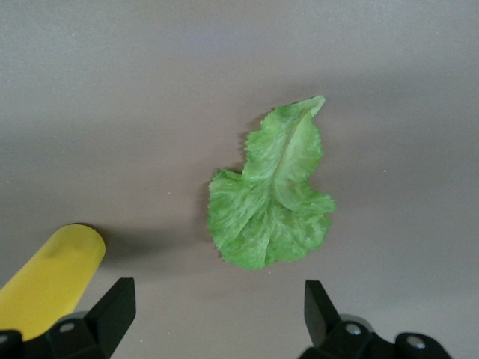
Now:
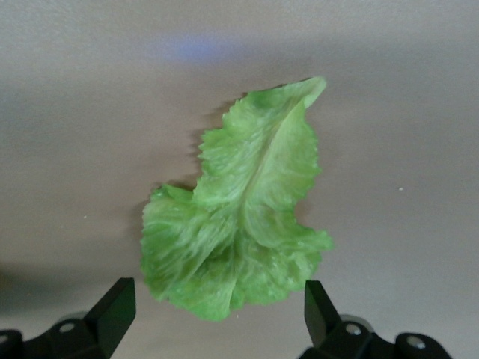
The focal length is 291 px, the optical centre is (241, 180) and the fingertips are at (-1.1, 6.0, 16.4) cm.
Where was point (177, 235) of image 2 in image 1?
[232, 200]
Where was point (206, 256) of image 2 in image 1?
[249, 217]
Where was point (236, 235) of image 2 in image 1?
[268, 204]
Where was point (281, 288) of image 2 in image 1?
[302, 246]
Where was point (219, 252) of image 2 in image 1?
[257, 216]
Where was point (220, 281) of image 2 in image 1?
[258, 238]
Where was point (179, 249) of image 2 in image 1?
[233, 210]
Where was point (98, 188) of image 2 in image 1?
[179, 173]
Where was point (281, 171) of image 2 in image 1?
[298, 156]
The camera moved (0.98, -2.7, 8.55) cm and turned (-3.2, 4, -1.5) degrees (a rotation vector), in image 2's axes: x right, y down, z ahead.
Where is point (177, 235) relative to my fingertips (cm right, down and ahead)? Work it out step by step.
Match in image 1: (232, 200)
Lens distortion: small
Without the rotation = (232, 200) rotated by (3.2, -4, 1.5) degrees = (211, 183)
Shift in y = 183 - 235 = -52 px
Pixels from centre = 183 - 180 = 3 px
Depth = (focal length * move down - pixels from centre * move ahead) / shift = (291 * (-2.7) - 3 * 8.55) / (-52) = (-785.7 - 25.65) / (-52) = -811.35 / (-52) = 15.6 cm
Right of the camera = (x - centre x) * depth / focal length = (177 - 241) * 15.6 / 291 = -3.4 cm
Down from the camera = (y - centre y) * depth / focal length = (235 - 180) * 15.6 / 291 = 2.9 cm
From the fingertips = (right, down, depth) - fingertips = (-3.4, 2.9, 15.6) - (-1.1, 6.0, 16.4) = (-2.3, -3.1, -0.8) cm
Between the fingers? no
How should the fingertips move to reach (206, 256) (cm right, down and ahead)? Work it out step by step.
Match in image 1: (249, 217)
Lens distortion: small
Without the rotation = (249, 217) rotated by (3.2, -4, 1.5) degrees = (228, 201)
Shift in y = 201 - 256 = -55 px
Pixels from centre = 201 - 180 = 21 px
Depth = (focal length * move down - pixels from centre * move ahead) / shift = (291 * (-2.7) - 21 * 8.55) / (-55) = (-785.7 - 179.55) / (-55) = -965.25 / (-55) = 17.6 cm
Right of the camera = (x - centre x) * depth / focal length = (206 - 241) * 17.6 / 291 = -2.1 cm
Down from the camera = (y - centre y) * depth / focal length = (256 - 180) * 17.6 / 291 = 4.6 cm
From the fingertips = (right, down, depth) - fingertips = (-2.1, 4.6, 17.6) - (-1.1, 6.0, 16.4) = (-1.0, -1.4, 1.2) cm
Between the fingers? maybe
